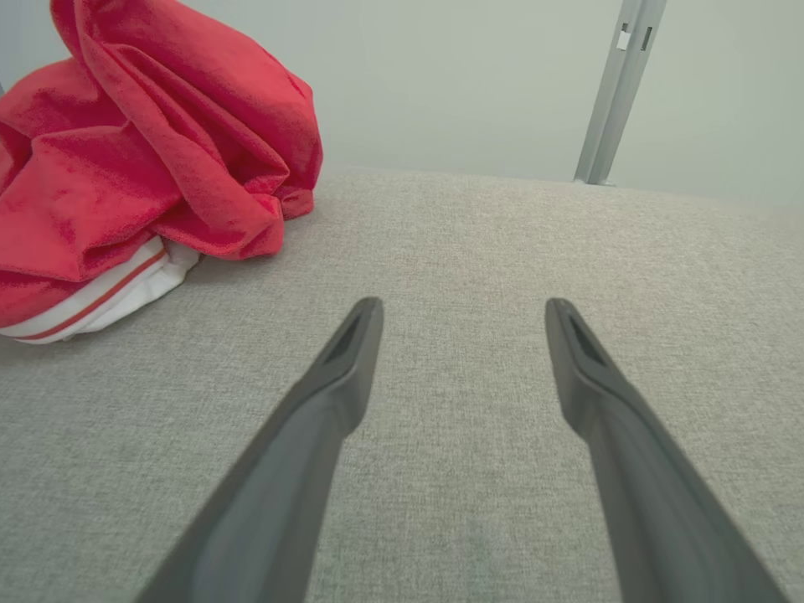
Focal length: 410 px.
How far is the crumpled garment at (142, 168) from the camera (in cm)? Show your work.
Physical size ≈ 18.0 cm
Edge pixels: (35, 343), (229, 28)
Size in the image = √((229 - 35)² + (343 - 28)²) = 370 px
Depth = focal length × physical size / size in the image = 410 × 18.0 / 370 = 19.9 cm
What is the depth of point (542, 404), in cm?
19.0
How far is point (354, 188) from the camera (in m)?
0.335
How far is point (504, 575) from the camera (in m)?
0.141
